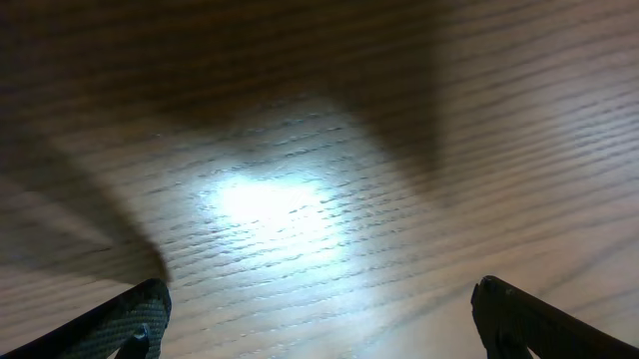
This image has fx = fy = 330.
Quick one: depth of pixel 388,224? I'd say 11.2 centimeters.
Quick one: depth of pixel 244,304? I'd say 11.4 centimeters.
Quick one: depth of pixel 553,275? I'd say 15.7 centimeters.
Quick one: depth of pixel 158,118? I'd say 7.5 centimeters.
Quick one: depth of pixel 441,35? I'd say 8.2 centimeters.
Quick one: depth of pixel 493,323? I'd say 8.5 centimeters.
